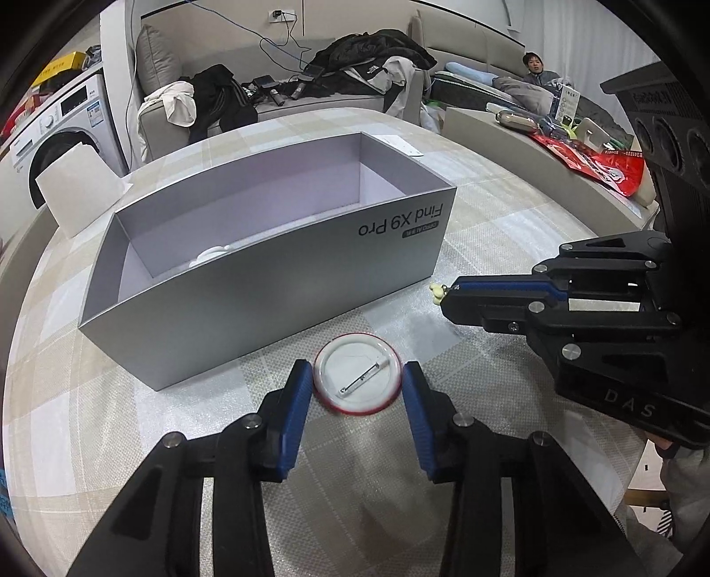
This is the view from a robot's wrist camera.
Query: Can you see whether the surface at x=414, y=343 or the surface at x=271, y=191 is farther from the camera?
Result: The surface at x=271, y=191
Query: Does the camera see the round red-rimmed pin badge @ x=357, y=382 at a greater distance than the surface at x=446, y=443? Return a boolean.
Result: True
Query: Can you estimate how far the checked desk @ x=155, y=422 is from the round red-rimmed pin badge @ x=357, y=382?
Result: 110 millimetres
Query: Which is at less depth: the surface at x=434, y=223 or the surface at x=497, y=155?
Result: The surface at x=434, y=223
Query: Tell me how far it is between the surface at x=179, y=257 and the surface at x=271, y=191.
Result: 83 millimetres
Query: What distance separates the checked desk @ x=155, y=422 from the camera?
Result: 105 millimetres
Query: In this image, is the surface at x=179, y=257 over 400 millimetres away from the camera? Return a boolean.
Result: False
